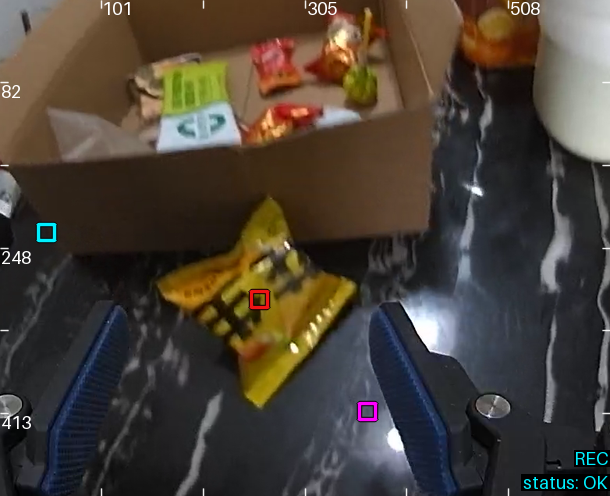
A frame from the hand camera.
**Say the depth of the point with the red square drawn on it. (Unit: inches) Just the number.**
8.5

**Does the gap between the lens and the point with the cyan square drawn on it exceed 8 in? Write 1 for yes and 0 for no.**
1

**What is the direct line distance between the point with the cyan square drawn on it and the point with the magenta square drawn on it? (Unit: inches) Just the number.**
10.1

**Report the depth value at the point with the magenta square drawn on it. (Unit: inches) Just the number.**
8.4

